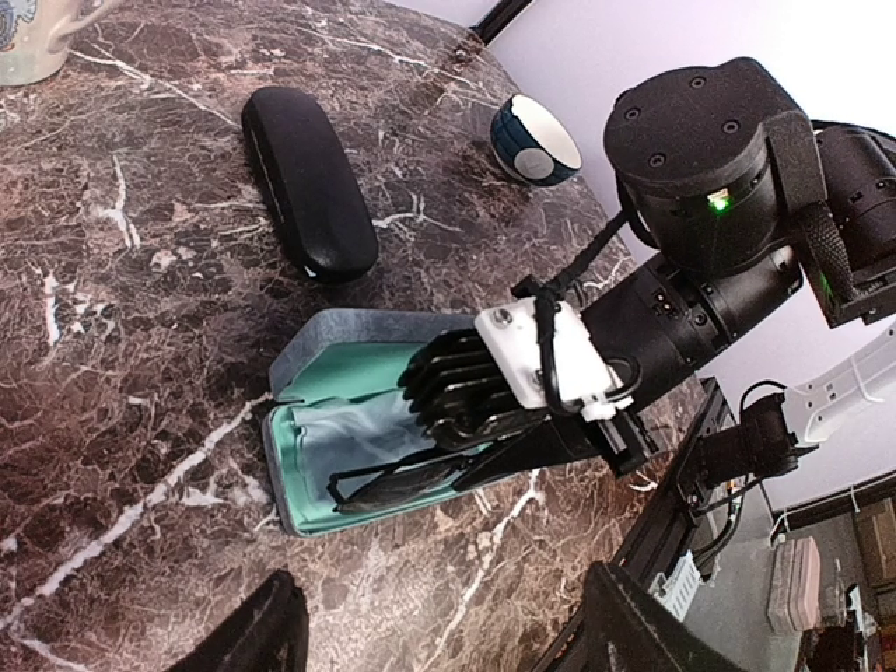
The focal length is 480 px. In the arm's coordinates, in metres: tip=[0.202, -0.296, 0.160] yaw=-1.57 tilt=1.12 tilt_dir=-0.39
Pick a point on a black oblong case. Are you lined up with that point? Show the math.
Black oblong case: at (305, 181)
Spot straight below the gripper: (248, 590)
Offset right in the image ~ -0.018 m, after correcting for the viewing angle (in raw pixels, the point is right of the landing spot)
Offset up in the image ~ 0.228 m
Image right, in the arm's axes = (cos(yaw), sin(yaw)) = (cos(-1.57), sin(-1.57)) = (0.001, -1.000)
Image up, in the arm's axes = (-sin(yaw), cos(yaw)) = (1.000, 0.001)
Move = offset right * image right + offset up * image up = -0.018 * (0.001, -1.000) + 0.228 * (1.000, 0.001) = (0.228, 0.018) m
Target = tip + move = (0.202, -0.296) + (0.228, 0.018) = (0.430, -0.278) m
Distance to move = sqrt(0.228**2 + 0.018**2) = 0.229 m
Lined up (within 0.02 m)? 0.229 >= 0.02, so no
